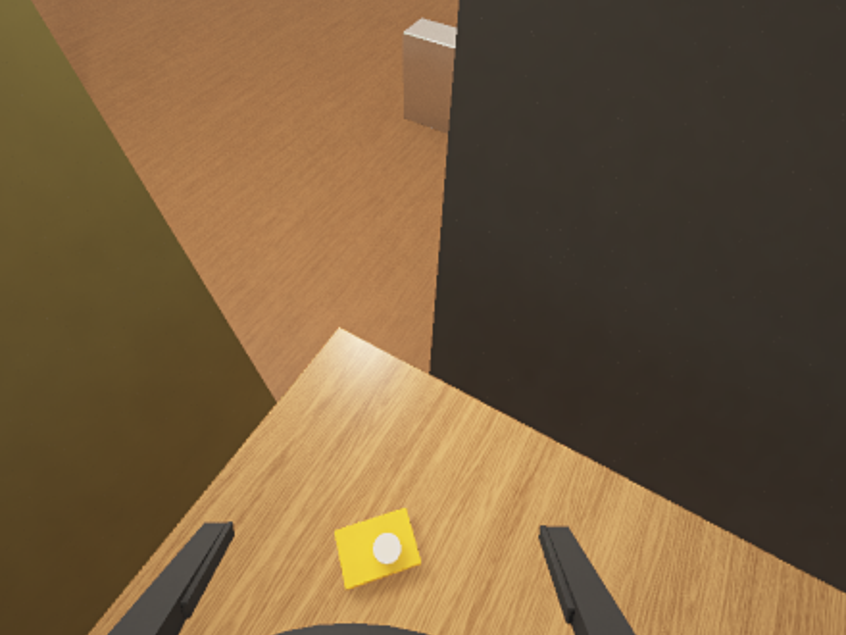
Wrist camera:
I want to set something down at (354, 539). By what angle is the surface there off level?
0°
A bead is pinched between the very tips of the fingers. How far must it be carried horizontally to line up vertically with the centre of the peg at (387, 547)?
3.9 cm
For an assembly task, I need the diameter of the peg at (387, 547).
2.7 cm
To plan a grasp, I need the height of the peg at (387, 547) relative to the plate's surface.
0.8 cm
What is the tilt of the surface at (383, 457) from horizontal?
0°
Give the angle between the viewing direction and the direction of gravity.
34°
